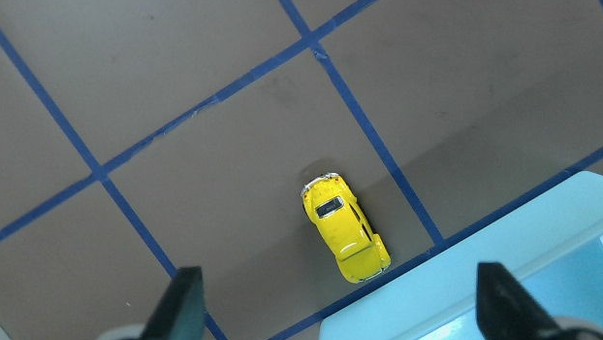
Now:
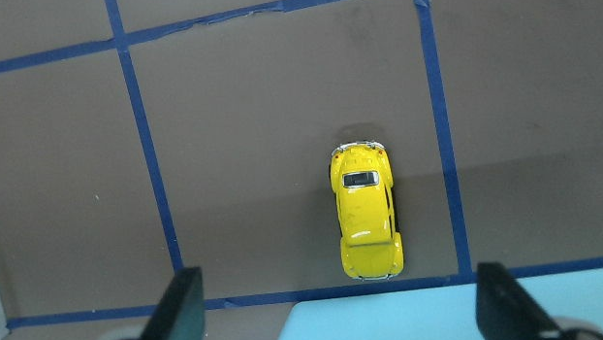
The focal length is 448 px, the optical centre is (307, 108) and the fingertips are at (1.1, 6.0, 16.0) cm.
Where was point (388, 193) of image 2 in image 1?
[354, 208]
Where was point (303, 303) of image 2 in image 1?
[328, 318]
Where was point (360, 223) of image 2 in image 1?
[342, 240]
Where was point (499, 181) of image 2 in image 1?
[434, 163]
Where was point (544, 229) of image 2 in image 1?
[482, 186]
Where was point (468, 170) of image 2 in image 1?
[408, 165]
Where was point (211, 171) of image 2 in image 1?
[213, 246]
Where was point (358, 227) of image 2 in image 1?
[342, 244]
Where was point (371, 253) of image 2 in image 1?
[361, 258]
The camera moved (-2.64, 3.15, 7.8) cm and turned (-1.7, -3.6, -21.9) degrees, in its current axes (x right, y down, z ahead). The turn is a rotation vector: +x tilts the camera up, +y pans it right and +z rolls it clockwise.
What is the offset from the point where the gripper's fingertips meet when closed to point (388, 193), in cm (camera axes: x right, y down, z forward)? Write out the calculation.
Match in image 1: (354, 208)
Lens distortion: small
Without the rotation = (354, 208) rotated by (1.7, 3.6, 21.9) degrees = (343, 211)
Disparity in x = 343 - 388 = -45 px
Pixels from centre = 343 - 307 = 36 px
Depth = (focal length * move right - pixels from centre * move ahead) / disparity = (448 * (-2.64) - 36 * 7.8) / (-45) = (-1182.72 - 280.8) / (-45) = -1463.52 / (-45) = 32.5 cm
Right of the camera = (x - centre x) * depth / focal length = (388 - 307) * 32.5 / 448 = 5.9 cm
Down from the camera = (y - centre y) * depth / focal length = (193 - 108) * 32.5 / 448 = 6.2 cm
Offset = (right, down, depth) - fingertips = (5.9, 6.2, 32.5) - (1.1, 6.0, 16.0) = (4.8, 0.2, 16.5) cm
If I closed now, would that point be between the fingertips? no
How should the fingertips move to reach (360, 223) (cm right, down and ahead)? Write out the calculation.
Match in image 1: (342, 240)
Lens distortion: small
Without the rotation = (342, 240) rotated by (1.7, 3.6, 21.9) degrees = (320, 235)
Disparity in x = 320 - 360 = -40 px
Pixels from centre = 320 - 307 = 13 px
Depth = (focal length * move right - pixels from centre * move ahead) / disparity = (448 * (-2.64) - 13 * 7.8) / (-40) = (-1182.72 - 101.4) / (-40) = -1284.12 / (-40) = 32.1 cm
Right of the camera = (x - centre x) * depth / focal length = (360 - 307) * 32.1 / 448 = 3.8 cm
Down from the camera = (y - centre y) * depth / focal length = (223 - 108) * 32.1 / 448 = 8.2 cm
Offset = (right, down, depth) - fingertips = (3.8, 8.2, 32.1) - (1.1, 6.0, 16.0) = (2.7, 2.2, 16.1) cm
If I closed now, would that point be between the fingertips? no
